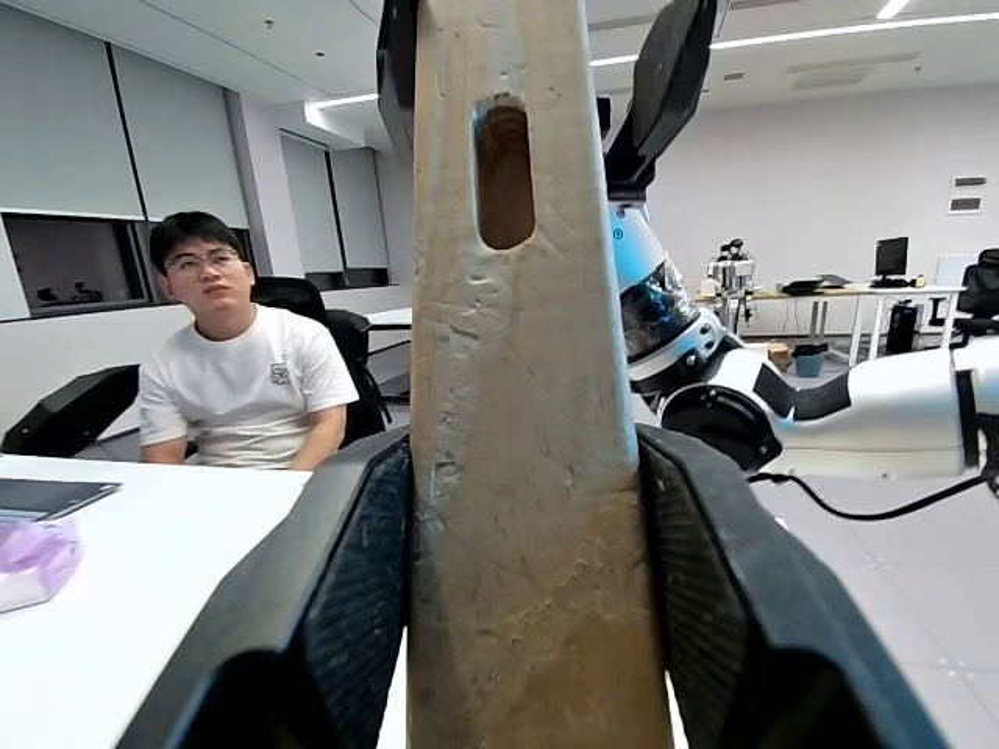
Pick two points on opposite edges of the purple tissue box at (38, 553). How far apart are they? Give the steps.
True size: about 10.5 cm
Edges: (35, 521), (43, 601)
Apparent size = sqrt((43 - 35)^2 + (601 - 521)^2) = 80 px
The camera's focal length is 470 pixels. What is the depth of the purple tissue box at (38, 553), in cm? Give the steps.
Distance = focal length * true size / apparent size = 470 * 10.5 / 80 = 61.7 cm
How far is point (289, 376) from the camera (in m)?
1.271
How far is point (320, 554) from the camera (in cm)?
5.7
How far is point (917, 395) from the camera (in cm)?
29.0
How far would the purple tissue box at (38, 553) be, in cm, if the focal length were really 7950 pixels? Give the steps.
Distance = focal length * true size / apparent size = 7950 * 10.5 / 80 = 1043.4 cm
